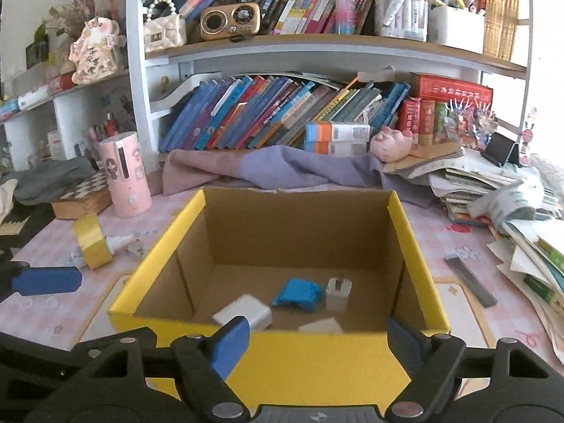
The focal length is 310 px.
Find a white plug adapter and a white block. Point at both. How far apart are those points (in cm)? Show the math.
White plug adapter: pixel (338, 294), depth ≈ 34.2 cm
White block: pixel (249, 304), depth ≈ 32.6 cm
Gap across the image ≈ 9.9 cm
Depth gap = 34.2 − 32.6 = 1.6 cm
Straight-line distance = √(gap across the image² + depth gap²) = √(9.9² + 1.6²) = 10.0 cm
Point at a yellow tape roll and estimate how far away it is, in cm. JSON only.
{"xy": [92, 240], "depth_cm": 37.4}
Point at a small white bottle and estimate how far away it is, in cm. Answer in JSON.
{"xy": [121, 242], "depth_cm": 42.8}
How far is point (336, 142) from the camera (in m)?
0.683
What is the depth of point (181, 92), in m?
0.644
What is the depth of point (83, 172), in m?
0.654
